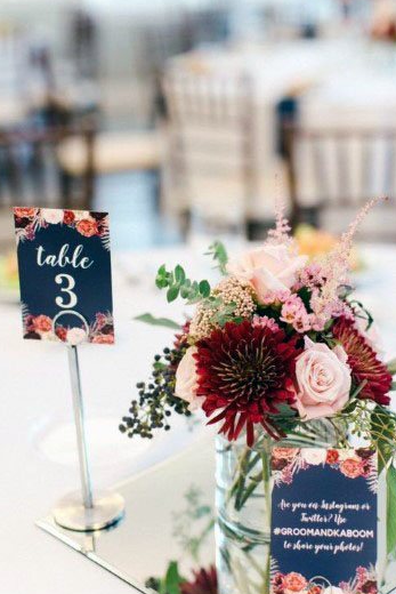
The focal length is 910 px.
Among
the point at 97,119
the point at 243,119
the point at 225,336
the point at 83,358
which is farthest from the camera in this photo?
the point at 97,119

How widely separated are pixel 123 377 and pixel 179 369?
0.64 metres

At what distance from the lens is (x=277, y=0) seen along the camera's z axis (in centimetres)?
742

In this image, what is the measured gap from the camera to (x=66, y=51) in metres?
7.30

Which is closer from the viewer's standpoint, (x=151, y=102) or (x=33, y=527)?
(x=33, y=527)

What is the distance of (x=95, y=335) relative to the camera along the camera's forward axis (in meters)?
1.04

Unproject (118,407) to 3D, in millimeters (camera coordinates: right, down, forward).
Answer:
(-130, 179, 1469)

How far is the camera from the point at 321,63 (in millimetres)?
4752

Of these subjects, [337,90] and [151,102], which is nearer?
[337,90]

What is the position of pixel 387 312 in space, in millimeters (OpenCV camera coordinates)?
(370, 30, 1767)

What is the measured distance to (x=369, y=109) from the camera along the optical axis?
3694 mm

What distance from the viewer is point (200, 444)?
134 centimetres

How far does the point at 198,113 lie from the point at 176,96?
0.40 ft

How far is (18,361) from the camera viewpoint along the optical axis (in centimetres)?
163

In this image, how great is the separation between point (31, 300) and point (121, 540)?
12.3 inches

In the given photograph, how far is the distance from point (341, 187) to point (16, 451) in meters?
1.73

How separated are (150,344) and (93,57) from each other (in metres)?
6.14

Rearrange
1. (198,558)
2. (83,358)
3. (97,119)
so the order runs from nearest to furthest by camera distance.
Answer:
(198,558)
(83,358)
(97,119)

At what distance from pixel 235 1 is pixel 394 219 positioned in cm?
457

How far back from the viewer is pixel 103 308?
40.2 inches

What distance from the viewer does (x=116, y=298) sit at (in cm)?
190

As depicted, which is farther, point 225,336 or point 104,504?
point 104,504

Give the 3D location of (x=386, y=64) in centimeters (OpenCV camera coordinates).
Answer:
(92, -114, 446)
